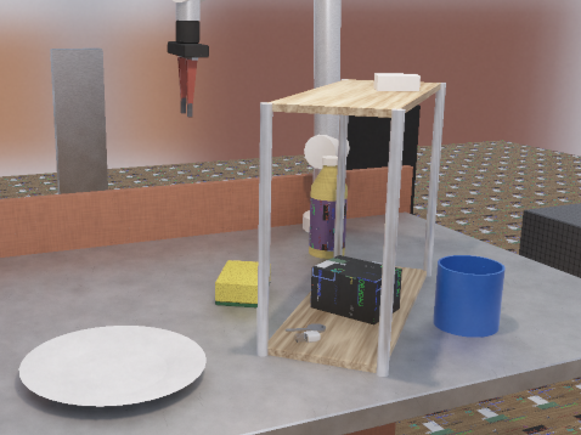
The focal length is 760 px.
Query: What depth does the camera see the sponge located at 237,284 at? Measure in meters. Just the number.
Result: 1.152
Query: What is the depth value of the box located at 351,288? Measure in meters. Just the number.
Result: 1.093
Query: Now determine: the block located at 396,82 or the bottle located at 325,210, which is farther from the camera?
Result: bottle
